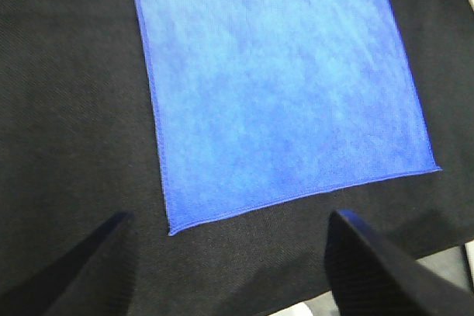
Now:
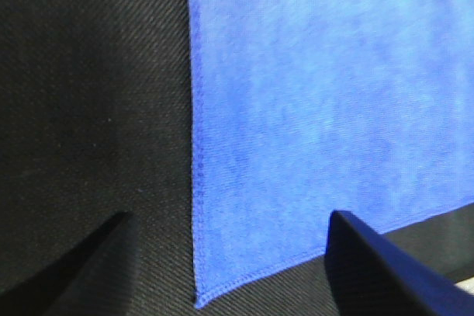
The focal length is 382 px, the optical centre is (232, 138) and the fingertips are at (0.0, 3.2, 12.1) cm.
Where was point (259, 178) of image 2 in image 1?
[200, 160]
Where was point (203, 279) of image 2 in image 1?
[173, 218]
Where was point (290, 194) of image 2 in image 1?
[223, 171]
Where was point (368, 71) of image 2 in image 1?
[263, 100]
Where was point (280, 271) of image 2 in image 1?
[223, 219]
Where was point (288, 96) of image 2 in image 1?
[212, 115]
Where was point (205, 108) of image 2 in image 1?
[162, 122]
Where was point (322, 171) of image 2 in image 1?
[243, 157]
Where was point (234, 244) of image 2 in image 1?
[190, 199]
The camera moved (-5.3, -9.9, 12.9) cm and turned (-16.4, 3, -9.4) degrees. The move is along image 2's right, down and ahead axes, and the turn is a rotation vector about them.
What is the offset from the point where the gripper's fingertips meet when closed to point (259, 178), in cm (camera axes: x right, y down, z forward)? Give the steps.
In image 1: (200, 160)
Lens distortion: small
With the camera's turn undone = (200, 160) rotated by (16.4, -3, 9.4) degrees = (184, 42)
Parallax in y = 42 − 178 = -136 px
Pixels from centre = 42 − 138 = -96 px
Depth = (focal length × move down − pixels from centre × move ahead) / parallax = (382 × (-9.9) − (-96) × 12.9) / (-136) = (-3781.8 − (-1238.4)) / (-136) = -2543.4 / (-136) = 18.7 cm
Right of the camera = (x − centre x) × depth / focal length = (259 − 232) × 18.7 / 382 = 1.3 cm
Down from the camera = (y − centre y) × depth / focal length = (178 − 138) × 18.7 / 382 = 2.0 cm
From the fingertips = (right, down, depth) − fingertips = (1.3, 2.0, 18.7) − (0.0, 3.2, 12.1) = (1.3, -1.2, 6.6) cm
Would the fingertips close on that exact spot? no
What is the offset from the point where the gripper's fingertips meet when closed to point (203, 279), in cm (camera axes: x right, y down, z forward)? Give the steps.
In image 1: (173, 218)
Lens distortion: small
With the camera's turn undone = (173, 218) rotated by (16.4, -3, 9.4) degrees = (150, 96)
Parallax in y = 96 − 279 = -183 px
Pixels from centre = 96 − 138 = -42 px
Depth = (focal length × move down − pixels from centre × move ahead) / parallax = (382 × (-9.9) − (-42) × 12.9) / (-183) = (-3781.8 − (-541.8)) / (-183) = -3240 / (-183) = 17.7 cm
Right of the camera = (x − centre x) × depth / focal length = (203 − 232) × 17.7 / 382 = -1.3 cm
Down from the camera = (y − centre y) × depth / focal length = (279 − 138) × 17.7 / 382 = 6.5 cm
From the fingertips = (right, down, depth) − fingertips = (-1.3, 6.5, 17.7) − (0.0, 3.2, 12.1) = (-1.3, 3.3, 5.6) cm
Would the fingertips close on that exact spot? no
